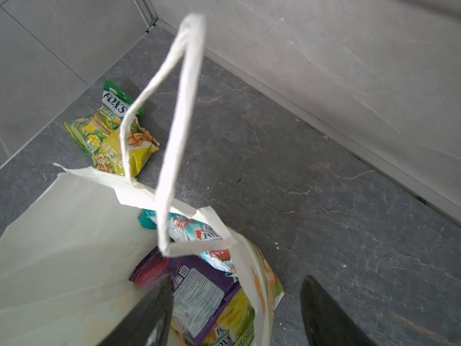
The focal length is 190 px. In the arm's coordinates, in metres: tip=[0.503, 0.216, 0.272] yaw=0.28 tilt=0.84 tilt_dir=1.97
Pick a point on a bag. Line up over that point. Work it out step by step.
Bag: pixel (54, 293)
Where the gripper would land: (254, 260)
Offset right in the image ≈ -0.182 m
Offset up in the image ≈ -0.019 m
Image right, in the arm's axes = (cos(yaw), sin(yaw)) = (cos(0.28), sin(0.28)) = (0.961, 0.276)
Image up, in the arm's axes = (-sin(yaw), cos(yaw)) = (-0.276, 0.961)
Move = offset right × image right + offset up × image up = -0.182 × (0.961, 0.276) + (-0.019) × (-0.276, 0.961) = (-0.170, -0.068) m
Target = tip + move = (0.503, 0.216) + (-0.170, -0.068) = (0.333, 0.148) m
Length of the move = √((-0.170)² + (-0.068)²) = 0.183 m
Lined up before the move (within 0.02 m)? 0.183 ≥ 0.02, so no
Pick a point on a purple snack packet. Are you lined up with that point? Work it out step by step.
Purple snack packet: pixel (206, 290)
Where the gripper would land: (254, 260)
Offset right in the image ≈ -0.064 m
Offset up in the image ≈ -0.031 m
Image right, in the arm's axes = (cos(yaw), sin(yaw)) = (cos(0.28), sin(0.28)) = (0.961, 0.276)
Image up, in the arm's axes = (-sin(yaw), cos(yaw)) = (-0.276, 0.961)
Move = offset right × image right + offset up × image up = -0.064 × (0.961, 0.276) + (-0.031) × (-0.276, 0.961) = (-0.053, -0.047) m
Target = tip + move = (0.503, 0.216) + (-0.053, -0.047) = (0.450, 0.169) m
Length of the move = √((-0.053)² + (-0.047)²) = 0.071 m
Lined up (within 0.02 m)? 0.071 ≥ 0.02, so no
